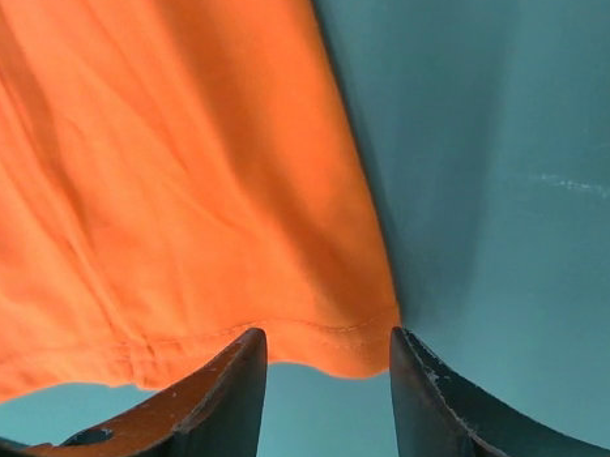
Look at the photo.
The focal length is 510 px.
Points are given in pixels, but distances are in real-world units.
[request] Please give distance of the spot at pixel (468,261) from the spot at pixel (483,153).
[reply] 35 millimetres
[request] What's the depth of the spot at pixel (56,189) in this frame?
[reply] 187 millimetres
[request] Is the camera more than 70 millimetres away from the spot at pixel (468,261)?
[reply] Yes
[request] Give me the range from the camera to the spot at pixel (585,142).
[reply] 136 millimetres
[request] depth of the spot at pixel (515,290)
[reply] 158 millimetres
